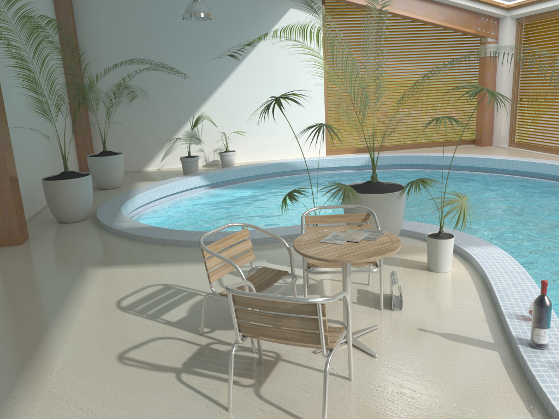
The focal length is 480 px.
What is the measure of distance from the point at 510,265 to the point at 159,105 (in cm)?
864

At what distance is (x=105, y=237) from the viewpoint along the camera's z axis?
6125 millimetres

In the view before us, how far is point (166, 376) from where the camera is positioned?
304 centimetres

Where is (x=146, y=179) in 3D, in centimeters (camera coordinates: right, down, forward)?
(-278, -62, 1007)

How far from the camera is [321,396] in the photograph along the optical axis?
2.77m

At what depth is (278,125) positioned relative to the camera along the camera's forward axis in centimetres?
1154

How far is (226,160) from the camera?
35.7 ft

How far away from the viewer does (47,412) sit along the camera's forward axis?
2.75 m

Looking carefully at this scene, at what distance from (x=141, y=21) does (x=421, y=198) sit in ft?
23.0

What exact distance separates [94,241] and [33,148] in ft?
9.02

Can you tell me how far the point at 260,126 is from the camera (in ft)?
37.6

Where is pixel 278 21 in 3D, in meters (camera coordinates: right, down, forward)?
(-0.03, -4.27, 10.99)

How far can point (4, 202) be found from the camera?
582 centimetres

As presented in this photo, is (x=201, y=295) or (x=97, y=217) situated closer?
(x=201, y=295)

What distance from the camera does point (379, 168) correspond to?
37.1 feet

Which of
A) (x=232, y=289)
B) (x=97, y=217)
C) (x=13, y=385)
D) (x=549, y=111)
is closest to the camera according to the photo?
(x=232, y=289)

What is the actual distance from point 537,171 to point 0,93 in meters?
9.07

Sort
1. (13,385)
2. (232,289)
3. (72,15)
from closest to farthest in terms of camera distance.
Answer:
1. (232,289)
2. (13,385)
3. (72,15)

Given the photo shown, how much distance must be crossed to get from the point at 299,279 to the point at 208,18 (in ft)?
18.7

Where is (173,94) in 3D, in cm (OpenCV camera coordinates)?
(-239, -261, 1094)

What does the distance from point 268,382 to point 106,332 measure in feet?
4.72

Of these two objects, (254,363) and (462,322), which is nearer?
(254,363)

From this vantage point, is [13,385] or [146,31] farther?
[146,31]
